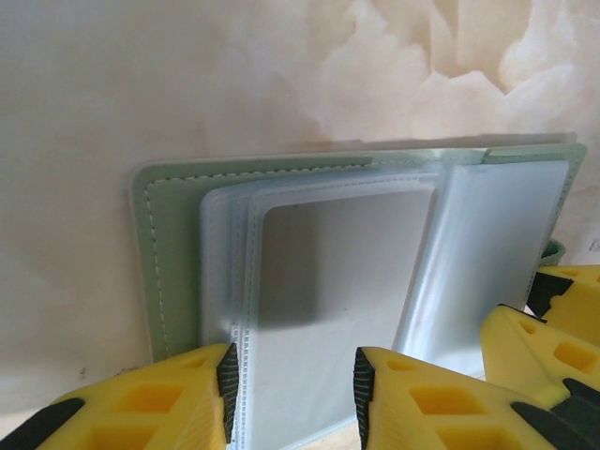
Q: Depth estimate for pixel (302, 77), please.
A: about 3.2in
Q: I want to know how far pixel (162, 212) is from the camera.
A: about 3.1in
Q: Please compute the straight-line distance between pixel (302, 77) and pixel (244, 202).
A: about 1.2in
